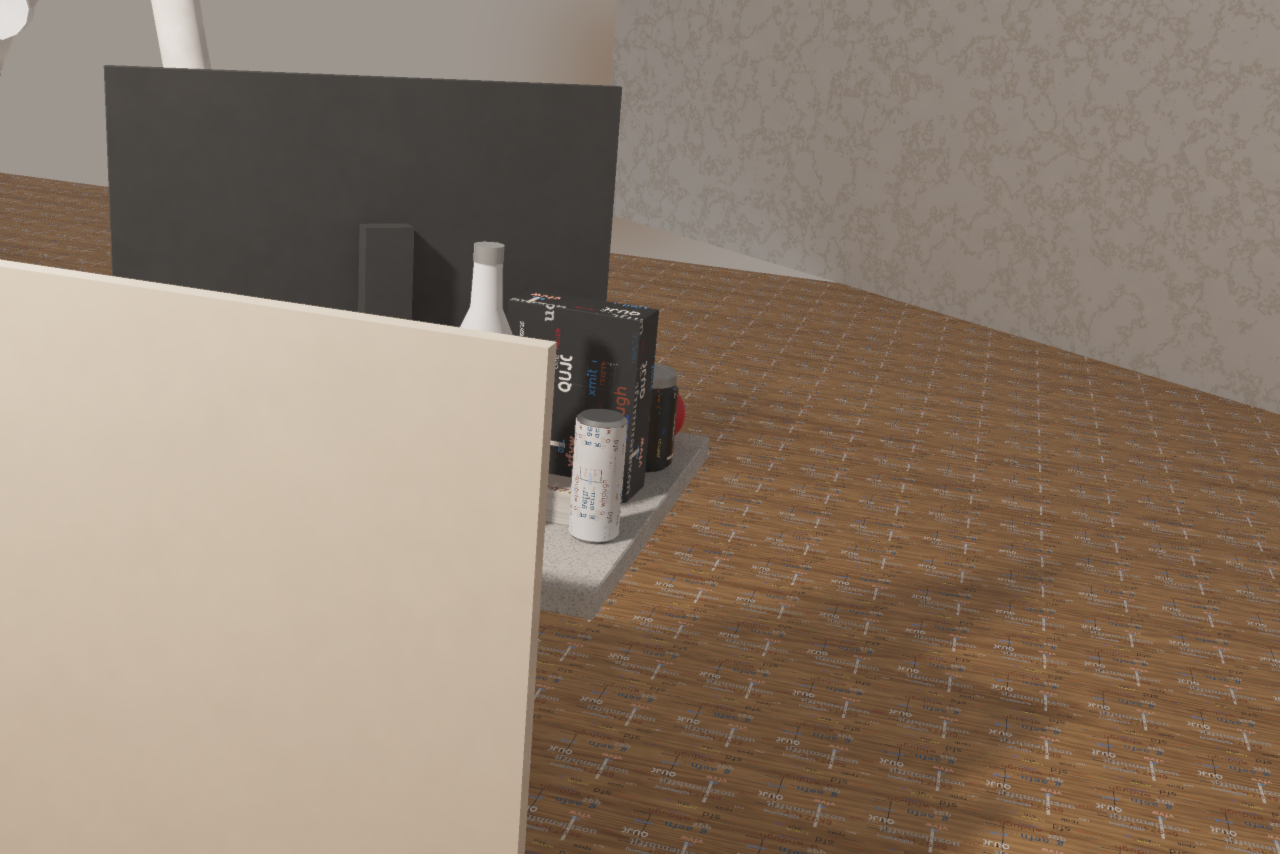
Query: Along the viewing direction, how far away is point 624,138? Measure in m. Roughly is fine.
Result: 7.1
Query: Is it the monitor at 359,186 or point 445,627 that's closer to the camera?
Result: point 445,627
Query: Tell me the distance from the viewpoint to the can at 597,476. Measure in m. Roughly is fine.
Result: 1.4
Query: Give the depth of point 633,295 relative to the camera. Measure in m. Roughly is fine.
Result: 5.5
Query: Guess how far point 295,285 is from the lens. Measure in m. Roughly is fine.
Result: 1.5
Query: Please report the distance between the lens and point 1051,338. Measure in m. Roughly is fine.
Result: 5.2
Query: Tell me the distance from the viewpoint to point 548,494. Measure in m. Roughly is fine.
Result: 1.5
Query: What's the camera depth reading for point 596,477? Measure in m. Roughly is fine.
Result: 1.4
